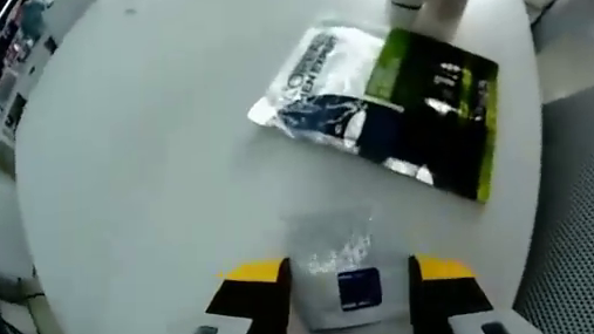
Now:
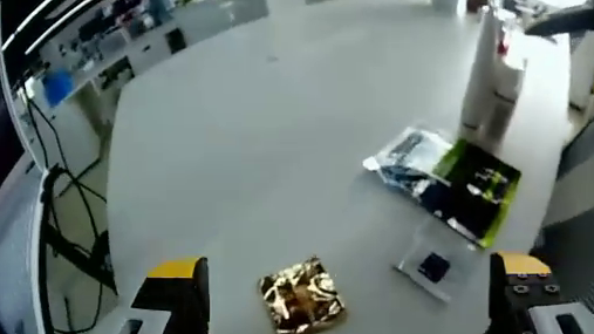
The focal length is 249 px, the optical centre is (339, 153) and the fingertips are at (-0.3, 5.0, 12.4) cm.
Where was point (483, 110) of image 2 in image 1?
out of view
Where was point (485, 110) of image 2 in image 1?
out of view
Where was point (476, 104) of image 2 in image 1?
out of view
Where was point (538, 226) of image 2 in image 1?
[539, 144]
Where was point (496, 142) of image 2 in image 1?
[452, 23]
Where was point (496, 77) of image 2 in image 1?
out of view
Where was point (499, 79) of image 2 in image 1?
out of view
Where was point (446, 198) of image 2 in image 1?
[403, 133]
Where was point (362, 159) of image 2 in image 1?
[248, 109]
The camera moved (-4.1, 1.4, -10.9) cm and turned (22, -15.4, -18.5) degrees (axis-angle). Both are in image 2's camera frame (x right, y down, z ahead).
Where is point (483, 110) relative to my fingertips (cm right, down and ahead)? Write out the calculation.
In image 1: out of view, so can't triangulate
Depth by eye ≈ 24.4 cm
Right of the camera ≈ 16.1 cm
Down from the camera ≈ -4.7 cm
From the fingertips = (right, down, depth) − fingertips = (16.1, -4.7, 24.4) − (-0.3, 5.0, 12.4) = (16.4, -9.7, 12.0) cm
Between the fingers? no
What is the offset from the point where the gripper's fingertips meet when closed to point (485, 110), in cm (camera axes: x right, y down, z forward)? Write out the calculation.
In image 1: out of view, so can't triangulate
Depth by eye ≈ 24.4 cm
Right of the camera ≈ 16.4 cm
Down from the camera ≈ -4.8 cm
From the fingertips = (right, down, depth) − fingertips = (16.4, -4.8, 24.4) − (-0.3, 5.0, 12.4) = (16.7, -9.8, 12.0) cm
Between the fingers? no
